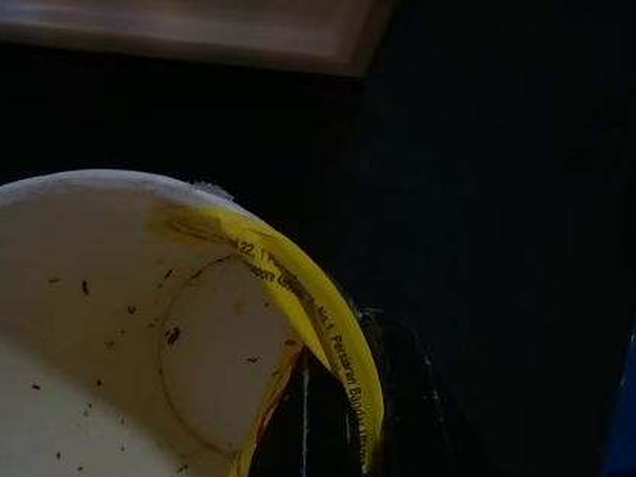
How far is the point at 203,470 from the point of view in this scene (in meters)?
0.15

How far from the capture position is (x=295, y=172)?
0.72 m

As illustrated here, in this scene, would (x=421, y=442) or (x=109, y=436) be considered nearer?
(x=421, y=442)

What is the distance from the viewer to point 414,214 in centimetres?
73.7

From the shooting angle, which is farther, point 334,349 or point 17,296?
point 17,296

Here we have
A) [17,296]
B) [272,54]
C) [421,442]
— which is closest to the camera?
[421,442]

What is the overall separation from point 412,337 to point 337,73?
0.65 meters

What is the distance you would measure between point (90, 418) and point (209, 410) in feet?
0.10

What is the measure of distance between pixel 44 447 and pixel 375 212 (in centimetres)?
61.9

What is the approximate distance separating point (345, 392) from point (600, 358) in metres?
0.75

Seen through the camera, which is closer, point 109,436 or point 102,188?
point 102,188

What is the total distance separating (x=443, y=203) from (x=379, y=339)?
0.68 meters

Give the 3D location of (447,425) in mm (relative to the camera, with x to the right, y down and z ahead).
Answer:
(16, 23, 77)

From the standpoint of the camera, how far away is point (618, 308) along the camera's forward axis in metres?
0.75

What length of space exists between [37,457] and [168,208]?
0.246ft

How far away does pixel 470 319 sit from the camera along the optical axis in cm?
72.1

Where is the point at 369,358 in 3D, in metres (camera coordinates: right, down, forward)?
(0.006, 0.015, 0.078)

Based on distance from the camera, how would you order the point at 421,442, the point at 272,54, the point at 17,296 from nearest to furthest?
1. the point at 421,442
2. the point at 17,296
3. the point at 272,54

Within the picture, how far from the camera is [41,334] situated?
129 mm

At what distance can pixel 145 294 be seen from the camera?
0.14 meters

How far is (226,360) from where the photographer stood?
0.515ft

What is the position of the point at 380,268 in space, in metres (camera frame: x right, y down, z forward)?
(0.072, 0.036, 0.716)

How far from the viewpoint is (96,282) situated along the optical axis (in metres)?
0.13
